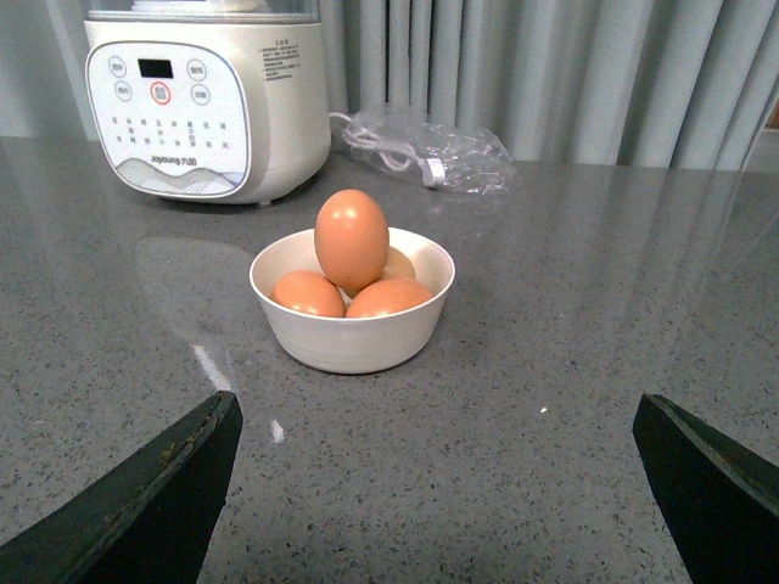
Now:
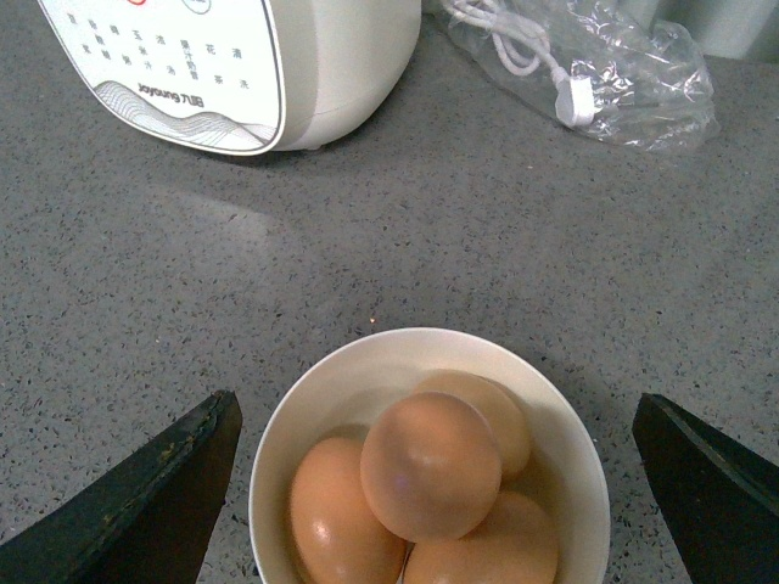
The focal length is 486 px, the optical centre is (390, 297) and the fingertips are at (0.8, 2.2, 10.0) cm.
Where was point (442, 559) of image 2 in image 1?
[364, 295]
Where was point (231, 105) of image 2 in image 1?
[215, 160]
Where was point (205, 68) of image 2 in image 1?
[200, 138]
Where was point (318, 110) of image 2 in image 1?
[270, 165]
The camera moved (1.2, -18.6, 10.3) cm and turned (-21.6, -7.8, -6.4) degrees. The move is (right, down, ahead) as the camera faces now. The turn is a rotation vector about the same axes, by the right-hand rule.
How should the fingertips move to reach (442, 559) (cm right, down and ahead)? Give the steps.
Match in image 1: (364, 295)
Lens distortion: small
Corrected for the turn = (364, 295) rotated by (21.6, 7.8, 6.4) degrees = (443, 103)
Disparity in y = 103 - 559 = -456 px
Pixels from centre = 103 - 297 = -194 px
Depth = (focal length × move down - pixels from centre × move ahead) / disparity = (486 × (-18.6) - (-194) × 10.3) / (-456) = (-9039.6 - (-1998.2)) / (-456) = -7041.4 / (-456) = 15.4 cm
Right of the camera = (x - centre x) × depth / focal length = (442 - 390) × 15.4 / 486 = 1.6 cm
Down from the camera = (y - centre y) × depth / focal length = (559 - 297) × 15.4 / 486 = 8.3 cm
From the fingertips = (right, down, depth) - fingertips = (1.6, 8.3, 15.4) - (0.8, 2.2, 10.0) = (0.8, 6.1, 5.4) cm
Would the fingertips close on that exact spot? no
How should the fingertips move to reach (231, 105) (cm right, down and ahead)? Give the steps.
Match in image 1: (215, 160)
Lens distortion: small
Corrected for the turn = (215, 160) rotated by (21.6, 7.8, 6.4) degrees = (289, -82)
Disparity in y = -82 - 105 = -187 px
Pixels from centre = -82 - 297 = -379 px
Depth = (focal length × move down - pixels from centre × move ahead) / disparity = (486 × (-18.6) - (-379) × 10.3) / (-187) = (-9039.6 - (-3903.7)) / (-187) = -5135.9 / (-187) = 27.5 cm
Right of the camera ≈ -9.1 cm
Down from the camera ≈ -11.0 cm
From the fingertips = (right, down, depth) - fingertips = (-9.1, -11.0, 27.5) - (0.8, 2.2, 10.0) = (-9.9, -13.2, 17.5) cm
Would the fingertips close on that exact spot? no
